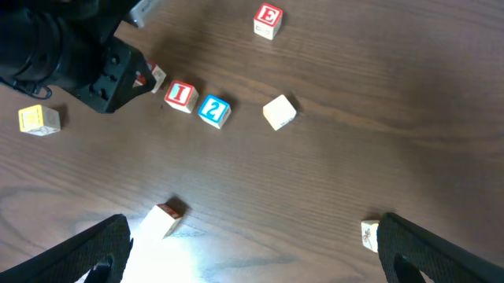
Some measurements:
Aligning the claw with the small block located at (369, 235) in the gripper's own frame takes 13.6cm to the right and 14.8cm down.
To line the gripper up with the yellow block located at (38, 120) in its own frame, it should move 27.0cm to the left and 4.0cm down.
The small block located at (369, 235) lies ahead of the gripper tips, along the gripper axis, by 14.7cm.
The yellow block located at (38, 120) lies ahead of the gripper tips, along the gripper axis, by 23.0cm.
